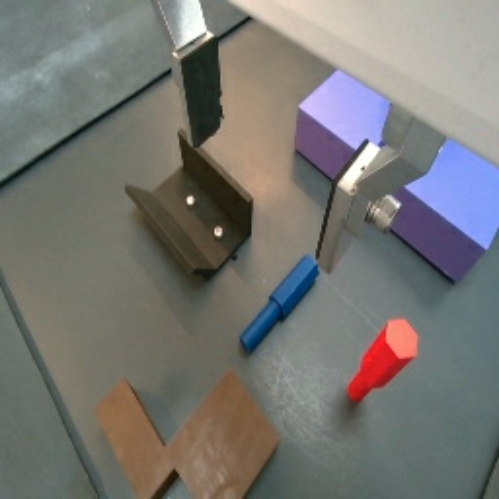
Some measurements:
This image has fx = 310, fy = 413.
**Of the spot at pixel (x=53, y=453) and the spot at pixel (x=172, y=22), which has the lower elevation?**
spot at pixel (x=53, y=453)

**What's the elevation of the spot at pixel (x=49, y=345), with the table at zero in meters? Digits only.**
0.000

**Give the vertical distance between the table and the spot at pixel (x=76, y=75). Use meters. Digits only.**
0.041

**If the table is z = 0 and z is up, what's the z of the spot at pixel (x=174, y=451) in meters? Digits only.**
0.031

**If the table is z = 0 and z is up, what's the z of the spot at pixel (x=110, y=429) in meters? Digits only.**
0.030

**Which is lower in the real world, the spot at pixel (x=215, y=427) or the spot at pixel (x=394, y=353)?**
spot at pixel (x=215, y=427)

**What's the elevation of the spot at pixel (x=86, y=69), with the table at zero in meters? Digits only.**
0.041

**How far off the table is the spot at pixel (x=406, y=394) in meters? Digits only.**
0.000

